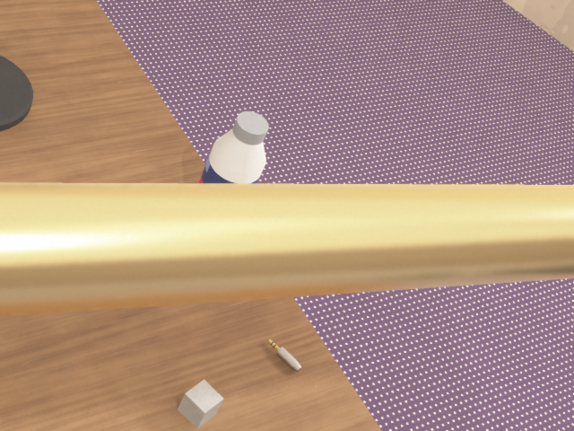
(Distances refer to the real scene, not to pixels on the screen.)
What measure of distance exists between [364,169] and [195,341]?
5.361ft

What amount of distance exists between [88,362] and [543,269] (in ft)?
1.564

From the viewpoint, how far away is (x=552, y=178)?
2.817 metres

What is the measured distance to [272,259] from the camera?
481 mm

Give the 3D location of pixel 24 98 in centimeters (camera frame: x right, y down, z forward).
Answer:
(-25.7, -11.5, 111.5)

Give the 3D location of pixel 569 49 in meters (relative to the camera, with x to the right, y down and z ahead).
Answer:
(0.808, -0.474, 3.267)

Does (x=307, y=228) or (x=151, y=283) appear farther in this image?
(x=307, y=228)

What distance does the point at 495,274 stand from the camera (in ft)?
1.861

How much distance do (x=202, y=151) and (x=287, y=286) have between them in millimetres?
1979

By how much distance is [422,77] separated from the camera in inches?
115.19

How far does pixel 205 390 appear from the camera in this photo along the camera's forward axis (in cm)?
93.8

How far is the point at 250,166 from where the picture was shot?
3.379ft

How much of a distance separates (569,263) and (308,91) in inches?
85.00

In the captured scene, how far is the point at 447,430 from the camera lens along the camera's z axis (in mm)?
2155

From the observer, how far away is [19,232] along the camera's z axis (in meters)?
0.416

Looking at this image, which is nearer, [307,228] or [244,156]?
[307,228]

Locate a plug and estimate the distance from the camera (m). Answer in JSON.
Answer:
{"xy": [286, 356], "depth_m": 1.011}

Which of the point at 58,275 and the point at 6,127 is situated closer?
the point at 58,275
